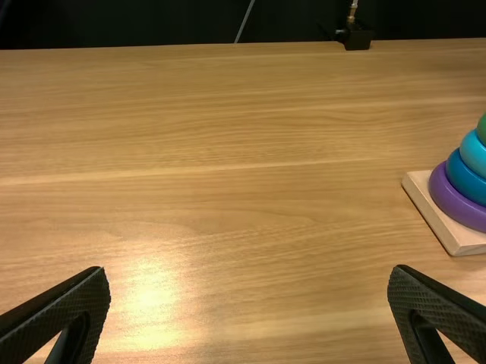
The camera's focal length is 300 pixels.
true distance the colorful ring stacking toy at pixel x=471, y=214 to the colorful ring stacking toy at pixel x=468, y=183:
0.025 metres
